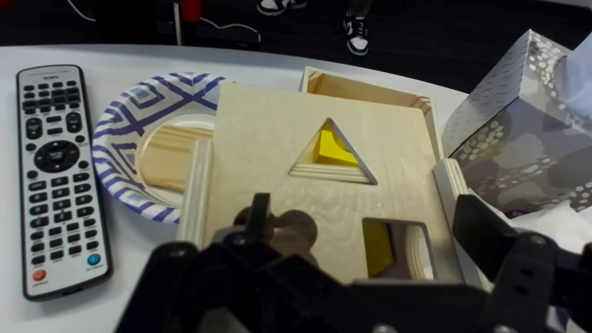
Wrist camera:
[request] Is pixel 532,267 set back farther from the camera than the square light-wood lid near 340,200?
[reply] No
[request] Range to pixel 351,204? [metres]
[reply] About 0.163 m
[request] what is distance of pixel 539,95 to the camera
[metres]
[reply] About 0.253 m
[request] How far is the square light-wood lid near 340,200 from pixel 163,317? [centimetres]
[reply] About 9.9 cm
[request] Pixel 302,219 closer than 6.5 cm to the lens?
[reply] No
